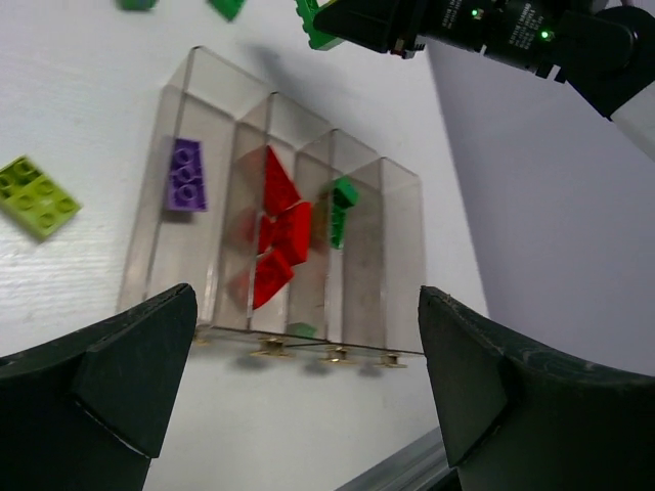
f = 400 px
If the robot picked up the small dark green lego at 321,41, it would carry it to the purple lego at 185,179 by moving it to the left in the frame.
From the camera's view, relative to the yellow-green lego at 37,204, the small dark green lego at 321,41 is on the right.
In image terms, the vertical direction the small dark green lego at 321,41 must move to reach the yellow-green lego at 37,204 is down.
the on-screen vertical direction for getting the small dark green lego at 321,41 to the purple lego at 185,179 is down
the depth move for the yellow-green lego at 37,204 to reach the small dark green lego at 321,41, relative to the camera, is farther
